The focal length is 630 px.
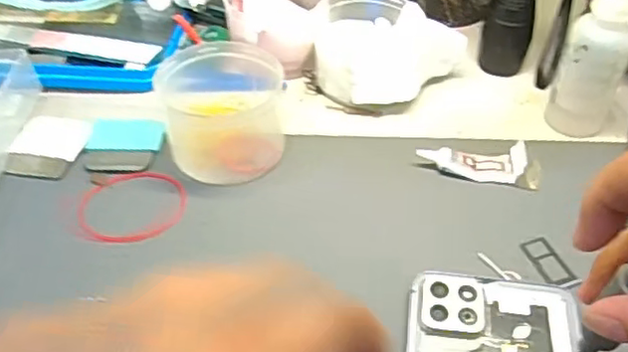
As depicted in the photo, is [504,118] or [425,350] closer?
[425,350]

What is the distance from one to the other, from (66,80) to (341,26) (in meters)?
0.176

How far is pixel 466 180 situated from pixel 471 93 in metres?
0.085

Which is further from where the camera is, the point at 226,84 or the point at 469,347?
the point at 226,84

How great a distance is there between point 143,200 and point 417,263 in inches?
5.66

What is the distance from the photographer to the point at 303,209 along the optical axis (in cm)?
32.7

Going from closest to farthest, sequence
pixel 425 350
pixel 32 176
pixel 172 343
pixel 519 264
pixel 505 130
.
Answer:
pixel 172 343 < pixel 425 350 < pixel 519 264 < pixel 32 176 < pixel 505 130

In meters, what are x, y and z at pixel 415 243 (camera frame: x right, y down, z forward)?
(0.050, 0.033, 0.310)

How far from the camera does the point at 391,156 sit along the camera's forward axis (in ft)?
1.160

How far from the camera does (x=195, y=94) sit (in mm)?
375

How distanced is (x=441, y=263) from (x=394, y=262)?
22mm

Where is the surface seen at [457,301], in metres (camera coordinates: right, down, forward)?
(0.063, 0.055, 0.275)

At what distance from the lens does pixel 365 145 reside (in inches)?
14.24

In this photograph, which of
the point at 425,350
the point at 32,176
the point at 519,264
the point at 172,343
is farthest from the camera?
the point at 32,176

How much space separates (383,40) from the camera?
0.396 m

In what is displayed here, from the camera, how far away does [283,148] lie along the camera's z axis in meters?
0.357

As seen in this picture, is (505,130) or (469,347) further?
(505,130)

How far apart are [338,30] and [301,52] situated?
2.8cm

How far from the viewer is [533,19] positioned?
407 millimetres

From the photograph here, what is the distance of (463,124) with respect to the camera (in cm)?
38.4

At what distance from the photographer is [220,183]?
0.340m

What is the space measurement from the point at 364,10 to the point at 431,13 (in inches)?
2.69

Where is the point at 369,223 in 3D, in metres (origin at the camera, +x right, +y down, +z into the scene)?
(0.028, 0.024, 0.320)
